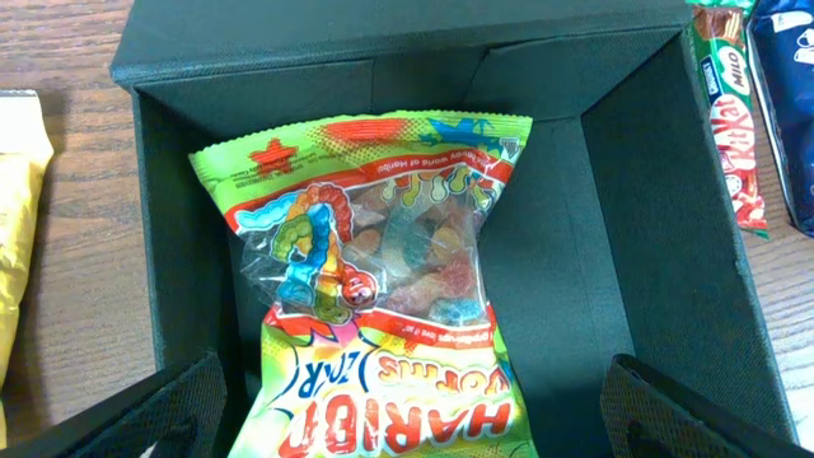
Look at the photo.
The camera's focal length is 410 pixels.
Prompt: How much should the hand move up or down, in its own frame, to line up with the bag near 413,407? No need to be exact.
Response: Down: 6 cm.

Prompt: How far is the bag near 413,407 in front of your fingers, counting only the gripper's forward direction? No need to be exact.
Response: Approximately 4 cm.

